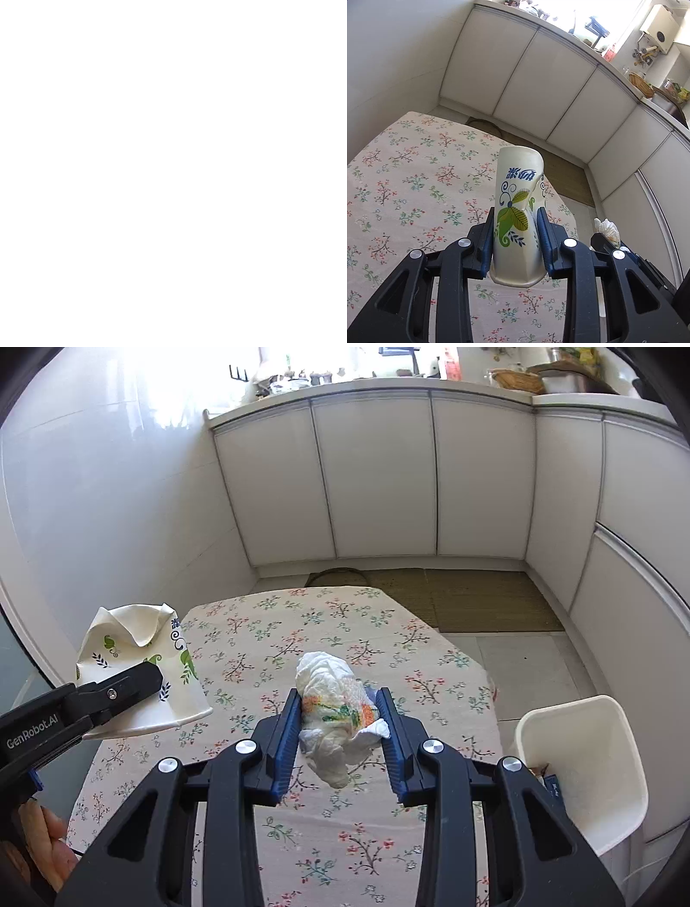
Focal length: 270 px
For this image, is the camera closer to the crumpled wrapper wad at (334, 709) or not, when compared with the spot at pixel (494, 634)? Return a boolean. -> true
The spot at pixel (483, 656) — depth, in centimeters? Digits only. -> 67.7
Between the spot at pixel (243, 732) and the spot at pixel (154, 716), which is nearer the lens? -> spot at pixel (154, 716)
